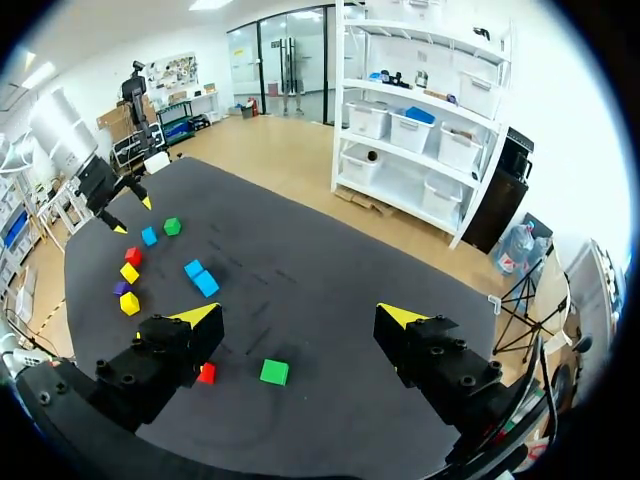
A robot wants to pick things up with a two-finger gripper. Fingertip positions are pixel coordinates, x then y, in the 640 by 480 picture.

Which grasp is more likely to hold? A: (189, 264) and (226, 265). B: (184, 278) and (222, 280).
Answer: B

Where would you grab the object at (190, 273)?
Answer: [[192, 289], [213, 272]]

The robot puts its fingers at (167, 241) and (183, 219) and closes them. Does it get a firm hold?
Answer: Yes

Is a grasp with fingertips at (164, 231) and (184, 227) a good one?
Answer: Yes

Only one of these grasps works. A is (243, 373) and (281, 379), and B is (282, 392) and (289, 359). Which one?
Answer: B

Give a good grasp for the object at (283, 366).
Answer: [[258, 370], [295, 376]]

